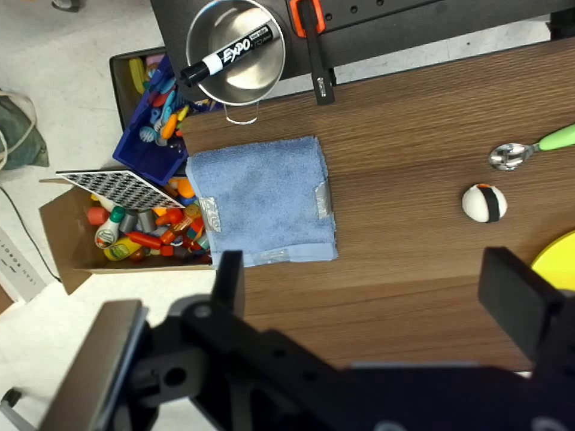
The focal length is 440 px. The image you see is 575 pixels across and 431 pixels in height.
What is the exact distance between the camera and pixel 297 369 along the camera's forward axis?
0.09 m

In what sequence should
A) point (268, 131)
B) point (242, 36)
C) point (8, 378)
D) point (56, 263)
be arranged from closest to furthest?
point (242, 36) → point (268, 131) → point (56, 263) → point (8, 378)

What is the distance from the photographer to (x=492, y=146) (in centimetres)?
51.3

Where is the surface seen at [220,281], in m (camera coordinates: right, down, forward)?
(-0.020, 0.020, 0.134)

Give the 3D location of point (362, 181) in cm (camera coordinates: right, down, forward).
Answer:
(9.4, -4.3, 55.3)

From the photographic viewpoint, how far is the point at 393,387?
0.09 m

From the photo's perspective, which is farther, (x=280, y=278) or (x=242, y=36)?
(x=280, y=278)

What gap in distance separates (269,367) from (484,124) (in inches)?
19.53

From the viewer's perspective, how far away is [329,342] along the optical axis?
0.66 meters

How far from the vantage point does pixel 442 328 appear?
2.048 feet

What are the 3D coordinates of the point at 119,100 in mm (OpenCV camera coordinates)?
(-416, -285, 1093)

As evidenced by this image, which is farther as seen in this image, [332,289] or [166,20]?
[332,289]

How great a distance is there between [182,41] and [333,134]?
205mm

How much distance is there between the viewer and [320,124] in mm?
535

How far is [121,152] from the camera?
109.0cm

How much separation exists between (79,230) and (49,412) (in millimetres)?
1500

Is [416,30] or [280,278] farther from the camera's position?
[280,278]

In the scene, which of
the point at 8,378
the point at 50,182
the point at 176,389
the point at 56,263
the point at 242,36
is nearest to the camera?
the point at 176,389

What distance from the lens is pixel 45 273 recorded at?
5.917 feet

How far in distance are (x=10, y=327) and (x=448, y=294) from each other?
1.98 meters

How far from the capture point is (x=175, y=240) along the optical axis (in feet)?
4.74

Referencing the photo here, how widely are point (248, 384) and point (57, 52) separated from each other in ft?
5.28

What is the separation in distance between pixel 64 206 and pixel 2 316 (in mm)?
871
